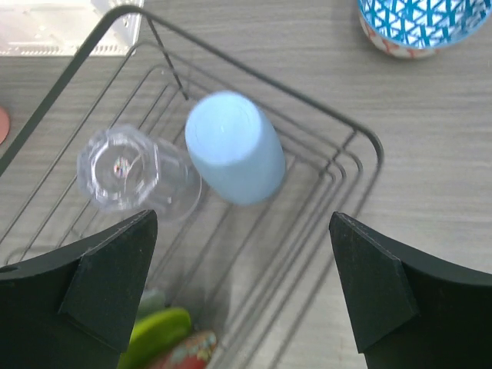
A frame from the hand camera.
**Can the hand, opened 11 cm, get around the light blue cup near <233, 142>? Yes or no?**
Yes

**From where this photo was taken, how far away is the light blue cup near <233, 142>? Tell me briefly.**
The distance between the lens and the light blue cup near <233, 142> is 19.4 cm.

